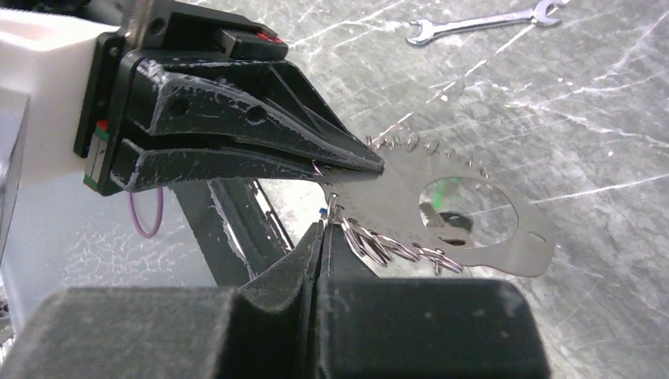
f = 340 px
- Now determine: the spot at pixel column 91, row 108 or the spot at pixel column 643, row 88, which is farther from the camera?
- The spot at pixel column 643, row 88.
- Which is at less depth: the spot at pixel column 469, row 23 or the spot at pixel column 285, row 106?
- The spot at pixel column 285, row 106.
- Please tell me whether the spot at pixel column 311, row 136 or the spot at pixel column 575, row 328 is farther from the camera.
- The spot at pixel column 575, row 328.
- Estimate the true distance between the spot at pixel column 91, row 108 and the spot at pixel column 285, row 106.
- 3.3 in.
